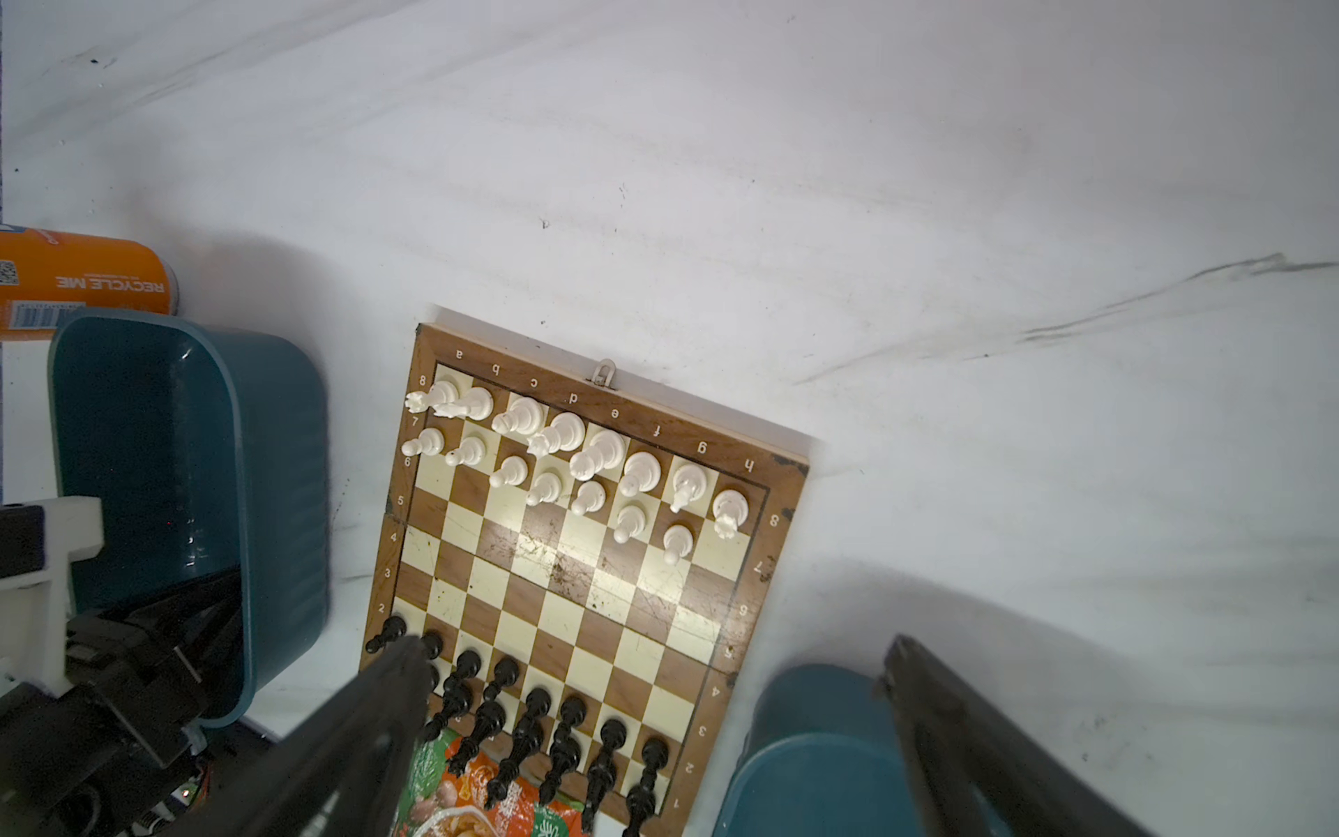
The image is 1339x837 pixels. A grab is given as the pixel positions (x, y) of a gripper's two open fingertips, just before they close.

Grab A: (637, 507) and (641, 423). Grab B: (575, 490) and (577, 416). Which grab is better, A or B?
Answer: A

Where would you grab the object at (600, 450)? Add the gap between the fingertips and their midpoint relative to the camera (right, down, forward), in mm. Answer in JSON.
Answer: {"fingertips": [[563, 442], [674, 490]], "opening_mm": 67, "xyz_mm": [-20, 36, 256]}

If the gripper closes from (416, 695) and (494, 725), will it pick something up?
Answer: No

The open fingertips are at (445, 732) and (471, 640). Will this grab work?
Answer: Yes

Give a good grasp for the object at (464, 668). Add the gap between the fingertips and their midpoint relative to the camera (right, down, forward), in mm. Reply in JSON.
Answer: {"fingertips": [[447, 744], [470, 630]], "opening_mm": 81, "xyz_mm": [-125, 175, 299]}

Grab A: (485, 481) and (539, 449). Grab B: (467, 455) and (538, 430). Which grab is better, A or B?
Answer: A

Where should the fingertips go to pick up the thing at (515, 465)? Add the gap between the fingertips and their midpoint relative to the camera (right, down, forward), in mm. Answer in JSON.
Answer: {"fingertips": [[483, 483], [547, 459]], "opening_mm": 45, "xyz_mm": [-82, 41, 272]}

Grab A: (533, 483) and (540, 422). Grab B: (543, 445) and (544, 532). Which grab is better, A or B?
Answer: B

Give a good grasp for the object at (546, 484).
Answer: [[547, 465], [549, 514]]

